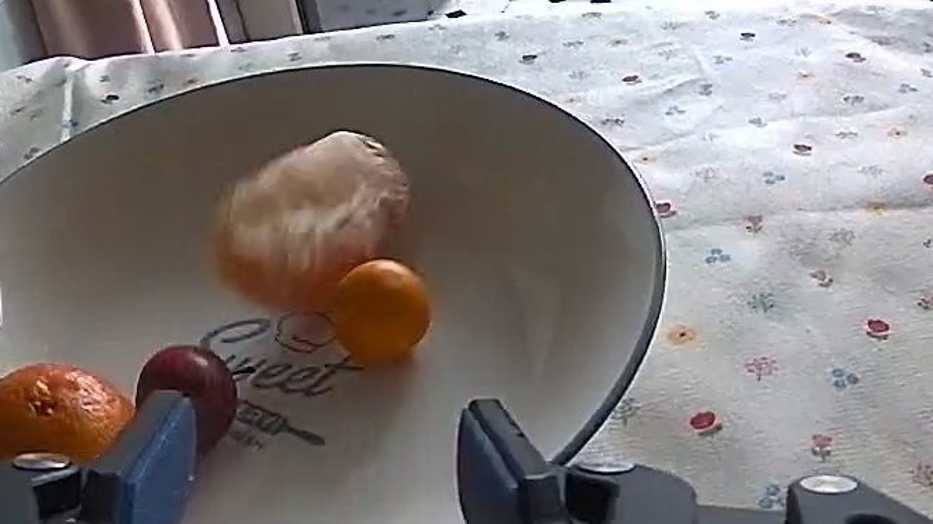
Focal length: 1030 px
<question>left or right: which way should the dark red apple-like fruit near (180,360) move to be centred horizontally in the shot?</question>
<answer>right</answer>
<question>The peeled fruit near (318,210) is the target. Which way does the white bowl near (534,235) have to move in the image to reach it, right or left?</question>
<answer>left</answer>
<question>To get the dark red apple-like fruit near (180,360) to the white bowl near (534,235), which way does it have to go in the frame: down or up?</question>
<answer>up</answer>
<question>In this gripper camera view, is the peeled fruit near (318,210) narrow enough to fit between fingers that open to 1 inch? True or false?</question>
<answer>false</answer>
